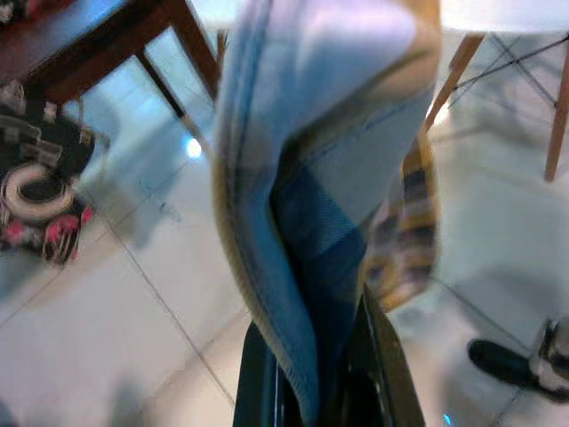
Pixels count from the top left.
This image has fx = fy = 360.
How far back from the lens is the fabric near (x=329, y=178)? 6 cm
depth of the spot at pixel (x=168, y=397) 91 cm
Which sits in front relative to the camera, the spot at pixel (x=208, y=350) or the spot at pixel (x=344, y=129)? The spot at pixel (x=344, y=129)
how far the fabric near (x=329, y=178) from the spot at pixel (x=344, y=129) 1 cm
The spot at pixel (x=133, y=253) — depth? 119 cm
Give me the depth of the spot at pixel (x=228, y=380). 90 cm
